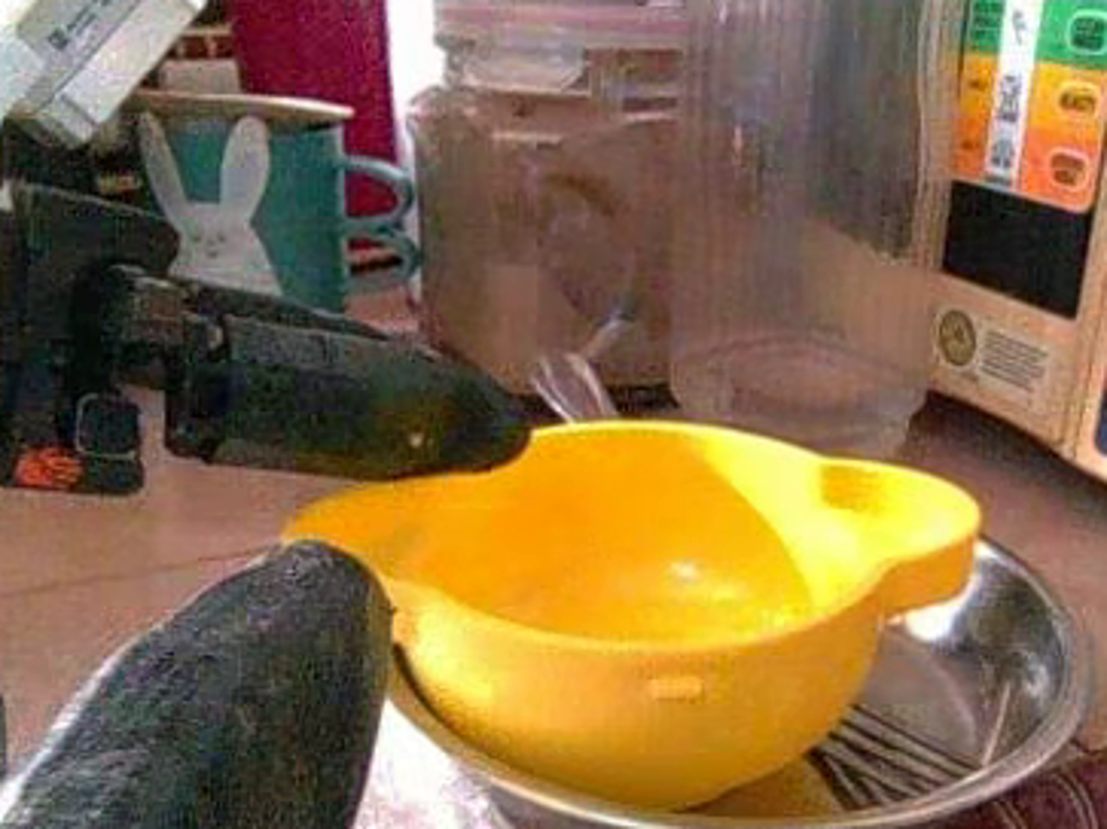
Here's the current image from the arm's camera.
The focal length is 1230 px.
is the yellow bowl thinner than 9 cm across
Answer yes or no.
Answer: no
